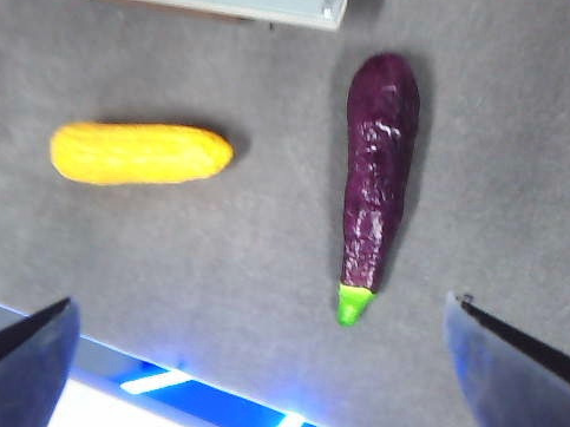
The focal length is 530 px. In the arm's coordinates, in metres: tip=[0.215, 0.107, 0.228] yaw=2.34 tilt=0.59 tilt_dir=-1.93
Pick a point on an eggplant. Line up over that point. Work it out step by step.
Eggplant: at (378, 175)
Spot straight below the gripper: (357, 300)
Offset right in the picture ≈ 0.015 m
Offset up in the picture ≈ 0.073 m
Picture right, in the arm's axes = (cos(yaw), sin(yaw)) = (cos(2.34), sin(2.34)) = (-0.696, 0.718)
Picture up, in the arm's axes = (-sin(yaw), cos(yaw)) = (-0.718, -0.696)
Move = offset right · picture right + offset up · picture up = 0.015 · (-0.696, 0.718) + 0.073 · (-0.718, -0.696) = (-0.063, -0.040) m
Goal = tip + move = (0.215, 0.107) + (-0.063, -0.040) = (0.152, 0.067) m
Distance to move = √((-0.063)² + (-0.040)²) = 0.075 m
Lined up already (within 0.02 m)? 0.075 ≥ 0.02, so no
